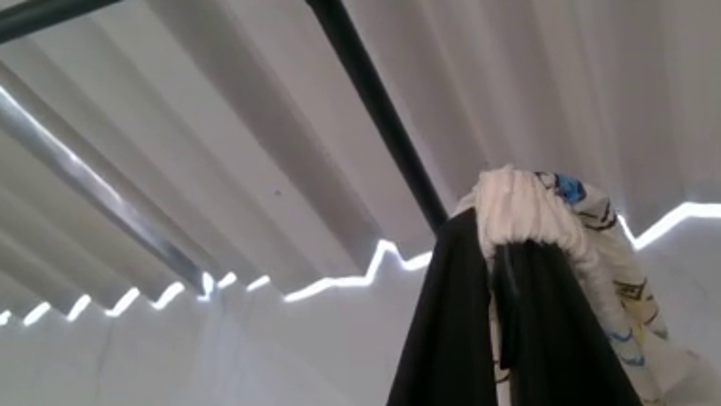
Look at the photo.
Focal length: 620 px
Camera distance of the spot at (321, 246)? -> approx. 1.58 meters
Checking: how far is the spot at (93, 259) from my camera right now? -> approx. 1.84 meters
Which object lies further away from the lens, the spot at (65, 210) or the spot at (74, 61)? -> the spot at (65, 210)
